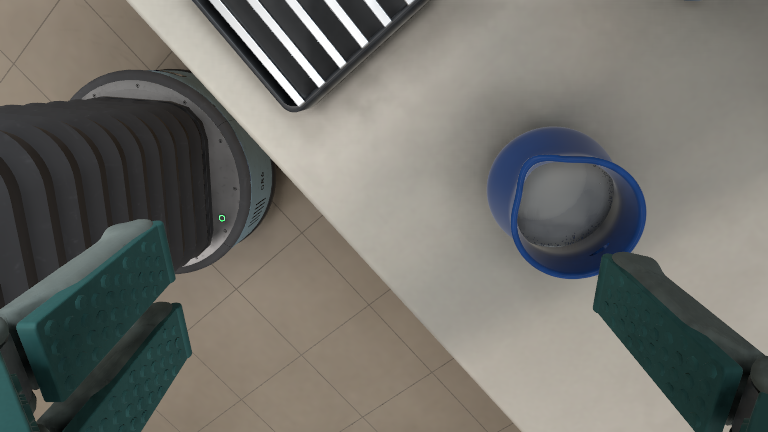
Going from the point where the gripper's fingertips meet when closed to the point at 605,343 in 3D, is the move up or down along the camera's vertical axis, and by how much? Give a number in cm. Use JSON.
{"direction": "down", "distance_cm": 7.7}

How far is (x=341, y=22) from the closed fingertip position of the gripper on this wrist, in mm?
194

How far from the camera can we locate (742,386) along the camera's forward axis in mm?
89

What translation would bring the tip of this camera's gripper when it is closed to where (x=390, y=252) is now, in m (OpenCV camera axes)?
(0.004, 0.008, 0.213)

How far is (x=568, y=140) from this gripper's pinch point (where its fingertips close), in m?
0.16

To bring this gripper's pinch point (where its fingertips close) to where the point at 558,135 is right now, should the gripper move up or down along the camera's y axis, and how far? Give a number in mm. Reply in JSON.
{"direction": "up", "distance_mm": 65}

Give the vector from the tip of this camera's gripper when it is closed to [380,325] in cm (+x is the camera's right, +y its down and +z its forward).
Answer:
(-1.2, 31.9, 126.8)

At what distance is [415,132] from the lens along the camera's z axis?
1.031 feet

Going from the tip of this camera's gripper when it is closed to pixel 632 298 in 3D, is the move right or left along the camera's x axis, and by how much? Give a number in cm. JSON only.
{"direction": "right", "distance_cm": 6.1}

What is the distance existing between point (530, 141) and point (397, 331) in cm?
121.1

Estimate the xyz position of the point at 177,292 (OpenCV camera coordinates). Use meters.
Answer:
(-0.666, 0.247, 1.458)

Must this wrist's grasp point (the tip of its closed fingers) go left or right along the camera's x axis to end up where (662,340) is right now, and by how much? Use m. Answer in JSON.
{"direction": "right", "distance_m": 0.061}

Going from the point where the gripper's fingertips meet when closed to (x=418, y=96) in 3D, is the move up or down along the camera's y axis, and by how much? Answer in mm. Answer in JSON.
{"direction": "up", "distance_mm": 101}

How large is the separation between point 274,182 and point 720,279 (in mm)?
1053

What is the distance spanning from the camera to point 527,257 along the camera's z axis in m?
0.23

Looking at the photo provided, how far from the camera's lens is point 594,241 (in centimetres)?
24.7

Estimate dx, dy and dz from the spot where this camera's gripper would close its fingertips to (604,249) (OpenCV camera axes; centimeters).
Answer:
(11.2, -0.3, 10.2)

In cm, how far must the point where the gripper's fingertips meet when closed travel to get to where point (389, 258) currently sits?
21.5

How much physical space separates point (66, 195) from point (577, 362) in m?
0.70

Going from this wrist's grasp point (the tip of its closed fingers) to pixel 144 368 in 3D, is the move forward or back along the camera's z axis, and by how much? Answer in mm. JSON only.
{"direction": "back", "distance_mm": 20}
